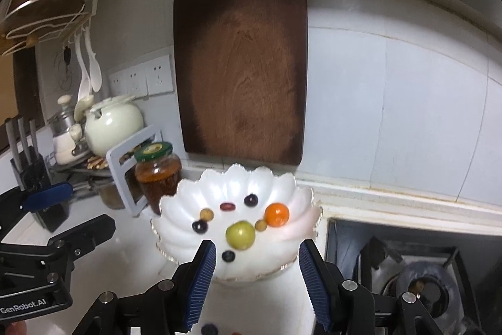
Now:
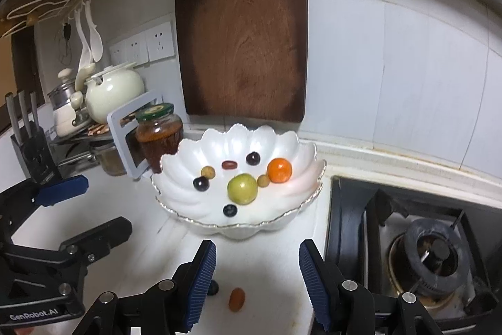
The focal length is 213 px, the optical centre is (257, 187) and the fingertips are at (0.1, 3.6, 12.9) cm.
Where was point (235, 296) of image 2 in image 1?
out of view
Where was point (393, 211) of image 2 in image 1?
[387, 255]
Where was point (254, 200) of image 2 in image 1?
[252, 245]
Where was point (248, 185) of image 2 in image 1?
[246, 232]
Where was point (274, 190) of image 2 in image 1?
[271, 234]
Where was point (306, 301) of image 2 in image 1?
out of view
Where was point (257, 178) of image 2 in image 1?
[255, 224]
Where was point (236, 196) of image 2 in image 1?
[234, 242]
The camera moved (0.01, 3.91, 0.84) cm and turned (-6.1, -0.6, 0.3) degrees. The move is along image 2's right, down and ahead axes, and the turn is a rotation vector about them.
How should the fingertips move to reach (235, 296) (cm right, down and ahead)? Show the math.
Match in image 1: out of view, so can't triangulate
Depth ≈ 22.2 cm
Right of the camera ≈ -2.6 cm
Down from the camera ≈ 12.6 cm
Offset = (right, down, depth) − fingertips = (-2.6, 12.6, 22.2) − (0.1, 3.6, 12.9) = (-2.7, 9.0, 9.3) cm
Between the fingers? no
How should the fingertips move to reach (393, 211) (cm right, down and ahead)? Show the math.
Match in image 1: (387, 255)
Lens distortion: too large to triangulate
Depth ≈ 25.9 cm
Right of the camera ≈ 19.6 cm
Down from the camera ≈ 3.5 cm
Offset = (right, down, depth) − fingertips = (19.6, 3.5, 25.9) − (0.1, 3.6, 12.9) = (19.5, -0.1, 13.0) cm
Between the fingers? no
